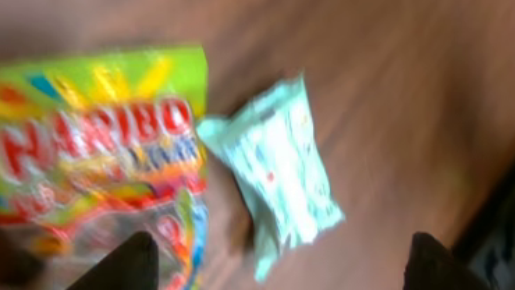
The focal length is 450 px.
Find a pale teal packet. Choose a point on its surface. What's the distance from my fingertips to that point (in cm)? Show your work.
Where the fingertips would meet: pixel (272, 256), depth ≈ 9.5 cm
Pale teal packet: pixel (279, 172), depth ≈ 27.6 cm
Ahead = object depth - fingertip depth = 27.6 - 9.5 = 18.1 cm
Right of the fingertips ≈ 0.2 cm
Down from the fingertips ≈ 1.2 cm
Distance = sqrt(ahead^2 + right^2 + down^2) = sqrt(18.1^2 + 0.2^2 + 1.2^2) = 18.1 cm
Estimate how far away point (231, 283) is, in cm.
32.0
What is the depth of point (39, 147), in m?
0.207
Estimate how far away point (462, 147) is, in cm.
42.5
